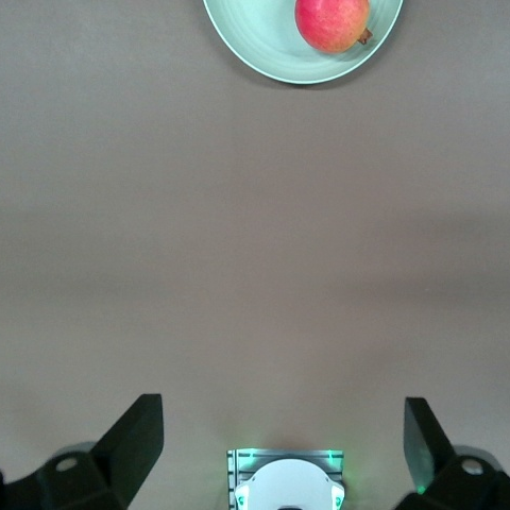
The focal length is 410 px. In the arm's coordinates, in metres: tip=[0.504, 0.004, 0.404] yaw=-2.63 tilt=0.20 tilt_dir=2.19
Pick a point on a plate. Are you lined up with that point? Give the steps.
Plate: at (258, 29)
Spot straight below the gripper: (295, 209)
Offset right in the picture ~ -0.037 m
Offset up in the picture ~ 0.214 m
Picture right, in the arm's axes = (cos(yaw), sin(yaw)) = (cos(-2.63), sin(-2.63)) = (-0.872, -0.490)
Picture up, in the arm's axes = (-sin(yaw), cos(yaw)) = (0.490, -0.872)
Move = offset right * picture right + offset up * picture up = -0.037 * (-0.872, -0.490) + 0.214 * (0.490, -0.872) = (0.137, -0.168) m
Target = tip + move = (0.504, 0.004) + (0.137, -0.168) = (0.641, -0.164) m
Length of the move = sqrt(0.137**2 + (-0.168)**2) = 0.217 m
Lined up (within 0.02 m)? 0.217 >= 0.02, so no
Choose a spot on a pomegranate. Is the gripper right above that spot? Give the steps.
Pomegranate: at (330, 26)
Spot straight below the gripper: (295, 209)
Offset right in the picture ~ 0.042 m
Offset up in the picture ~ 0.205 m
Picture right, in the arm's axes = (cos(yaw), sin(yaw)) = (cos(-2.63), sin(-2.63)) = (-0.872, -0.490)
Picture up, in the arm's axes = (-sin(yaw), cos(yaw)) = (0.490, -0.872)
Move = offset right * picture right + offset up * picture up = 0.042 * (-0.872, -0.490) + 0.205 * (0.490, -0.872) = (0.064, -0.199) m
Target = tip + move = (0.504, 0.004) + (0.064, -0.199) = (0.568, -0.195) m
Length of the move = sqrt(0.064**2 + (-0.199)**2) = 0.209 m
Lined up (within 0.02 m)? 0.209 >= 0.02, so no
